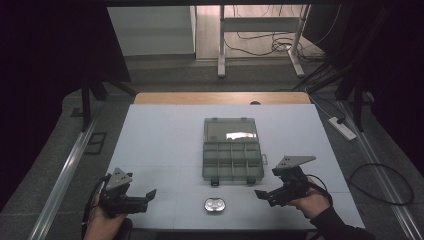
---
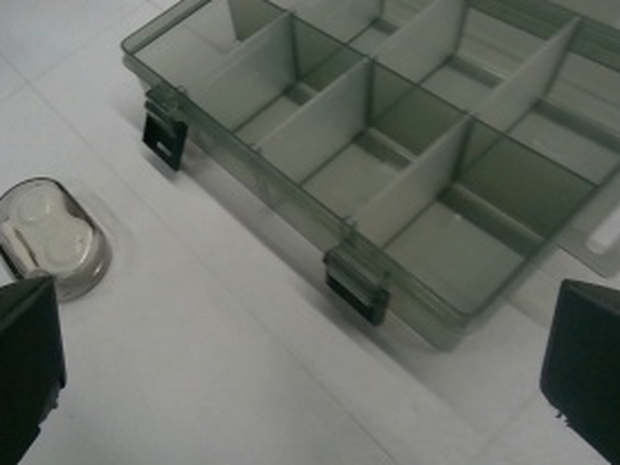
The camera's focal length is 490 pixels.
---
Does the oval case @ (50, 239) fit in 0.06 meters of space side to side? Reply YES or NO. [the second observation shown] YES
